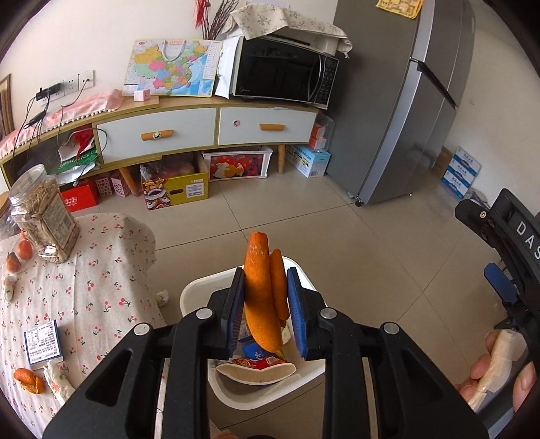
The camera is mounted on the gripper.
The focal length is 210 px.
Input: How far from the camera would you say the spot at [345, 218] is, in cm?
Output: 95.4 cm.
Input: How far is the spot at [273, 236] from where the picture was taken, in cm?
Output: 79.7 cm.
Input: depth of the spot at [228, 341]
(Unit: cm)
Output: 6.8 cm.
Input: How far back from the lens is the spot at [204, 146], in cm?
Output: 79.1 cm.
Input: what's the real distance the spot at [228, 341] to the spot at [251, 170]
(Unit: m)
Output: 1.011 m.
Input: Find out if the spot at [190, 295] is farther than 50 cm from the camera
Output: Nope.
